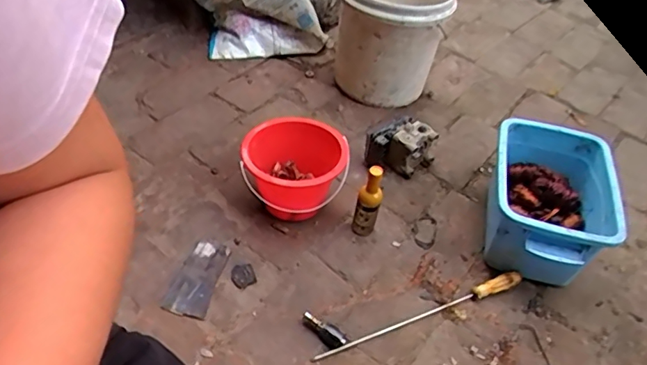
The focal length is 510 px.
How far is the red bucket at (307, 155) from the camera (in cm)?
100.8
